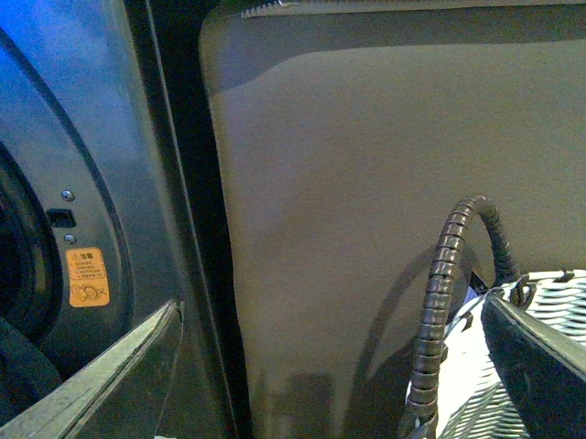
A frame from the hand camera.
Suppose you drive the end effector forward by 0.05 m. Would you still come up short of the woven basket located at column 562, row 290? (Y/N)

Y

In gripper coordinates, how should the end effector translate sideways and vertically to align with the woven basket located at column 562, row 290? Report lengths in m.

0.186 to the right and 0.102 down

